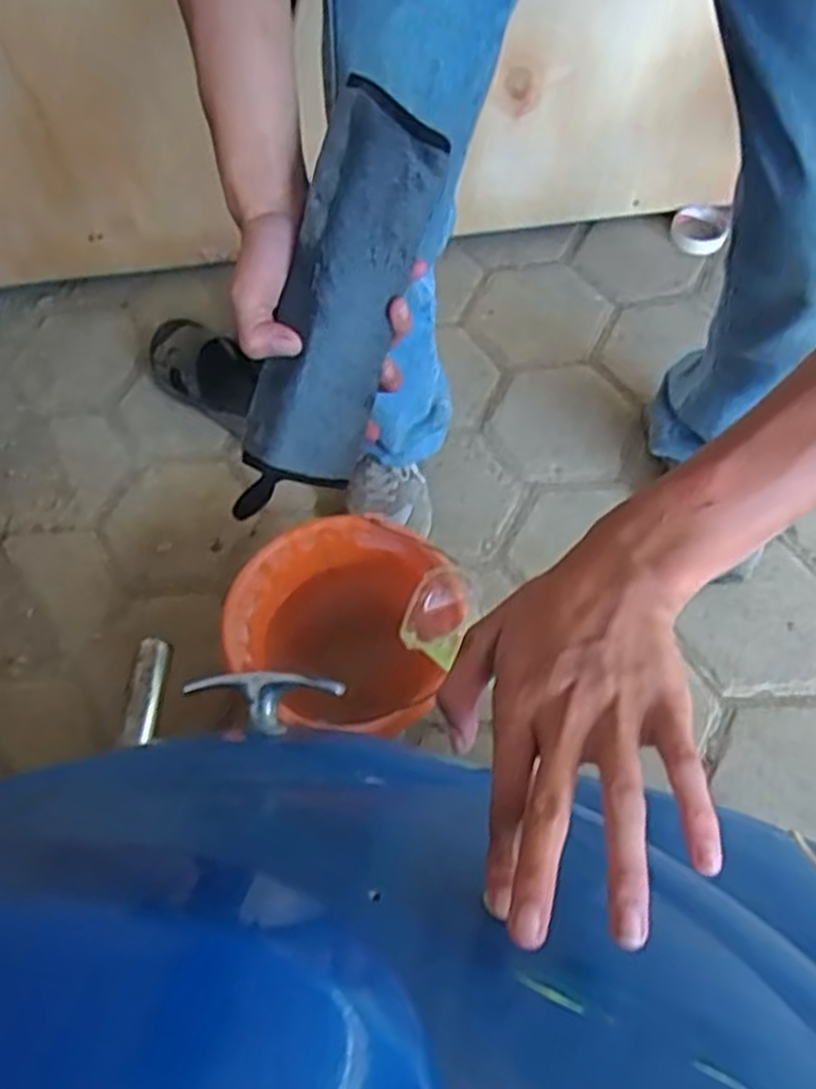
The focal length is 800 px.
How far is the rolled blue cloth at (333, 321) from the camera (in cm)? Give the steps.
Opposite edges: (367, 80), (241, 521)
Physical size ≈ 27.9 cm
Size in the image = √((367 - 241)² + (521 - 80)²) = 459 px
Depth = focal length × physical size / size in the image = 800 × 27.9 / 459 = 48.6 cm
